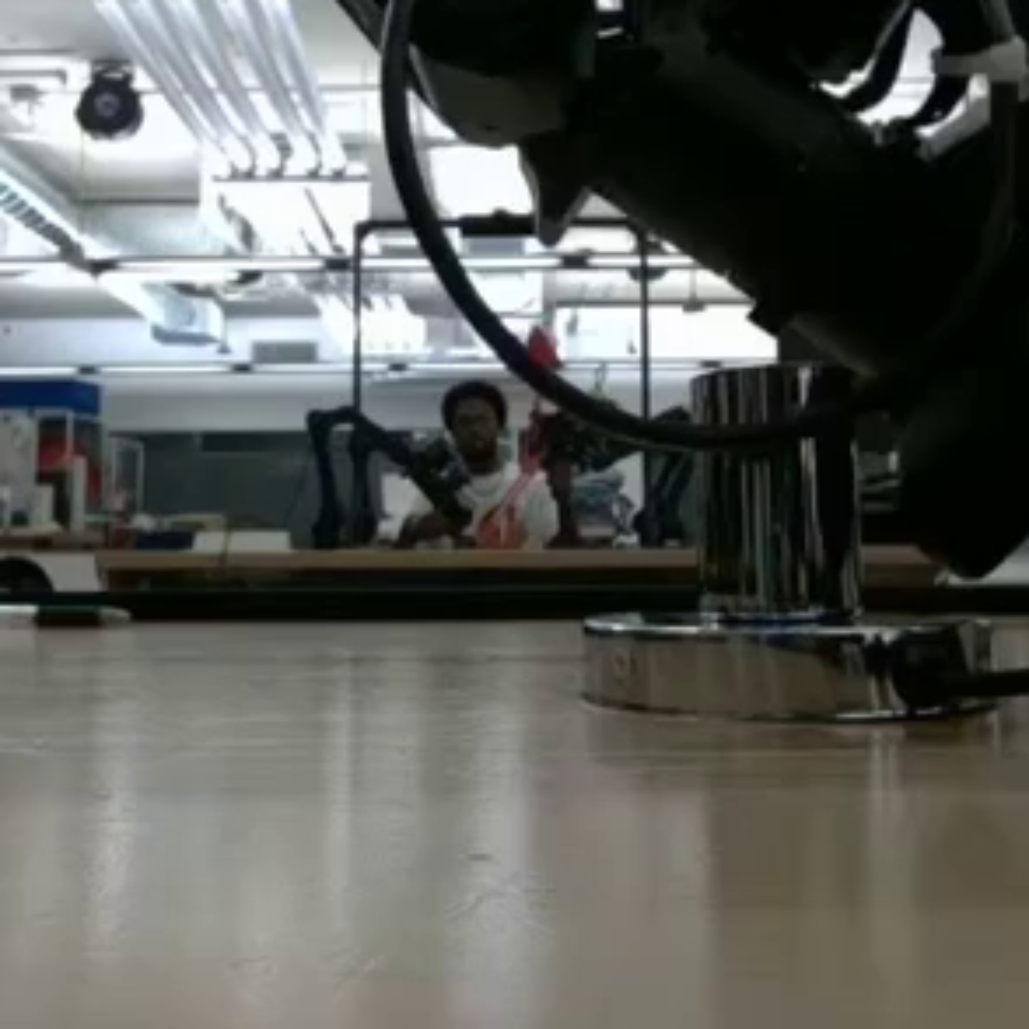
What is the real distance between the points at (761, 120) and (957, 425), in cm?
10.0
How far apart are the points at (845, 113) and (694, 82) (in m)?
0.043
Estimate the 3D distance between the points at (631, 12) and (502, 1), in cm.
6.5
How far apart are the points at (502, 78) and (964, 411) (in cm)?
15.3
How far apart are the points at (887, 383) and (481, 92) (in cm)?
13.9
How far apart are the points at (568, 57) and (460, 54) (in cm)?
3.7
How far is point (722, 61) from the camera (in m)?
0.301
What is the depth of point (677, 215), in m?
0.313
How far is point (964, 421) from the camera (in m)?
0.246
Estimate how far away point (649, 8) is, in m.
0.329
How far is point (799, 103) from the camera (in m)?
0.302
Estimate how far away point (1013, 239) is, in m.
0.285
